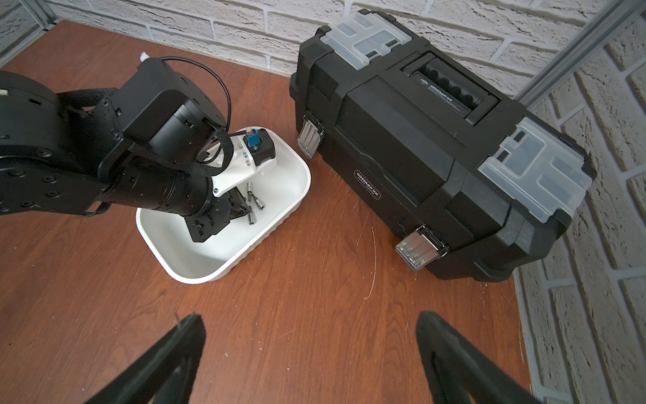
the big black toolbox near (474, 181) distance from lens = 9.8 in.
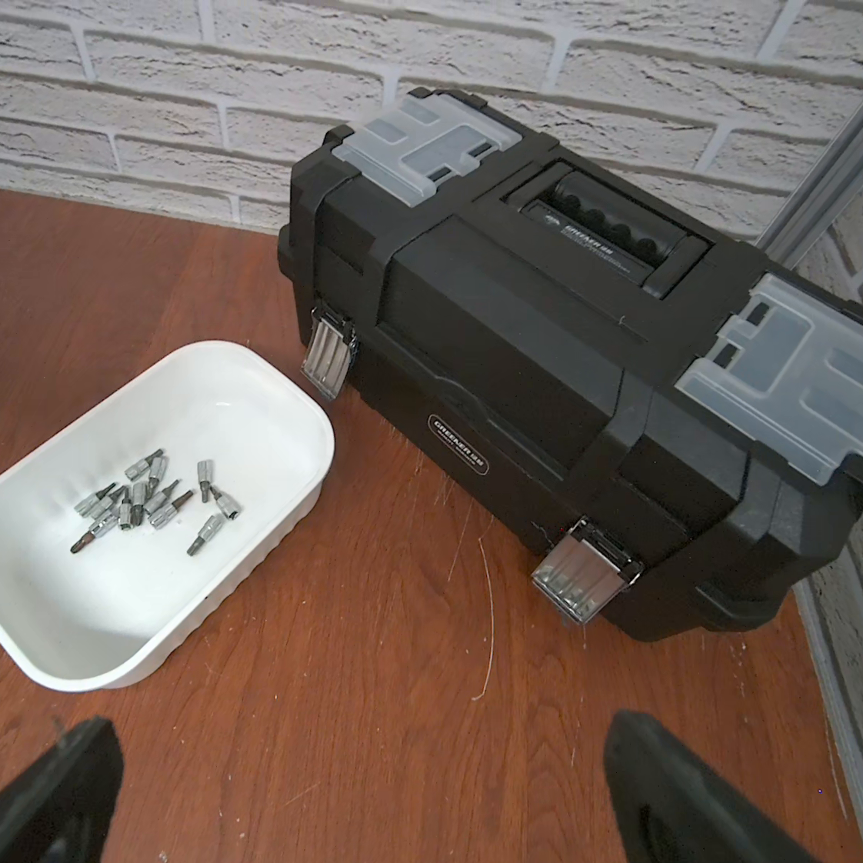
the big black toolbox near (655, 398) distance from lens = 10.8 in.
